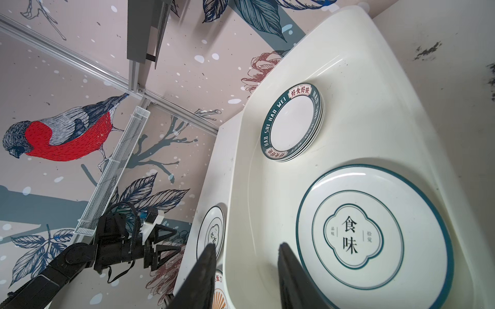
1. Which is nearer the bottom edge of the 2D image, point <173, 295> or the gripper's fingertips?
Point <173, 295>
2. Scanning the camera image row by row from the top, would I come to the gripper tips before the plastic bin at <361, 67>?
No
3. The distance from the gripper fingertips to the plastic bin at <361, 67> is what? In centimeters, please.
Approximately 38.3 centimeters
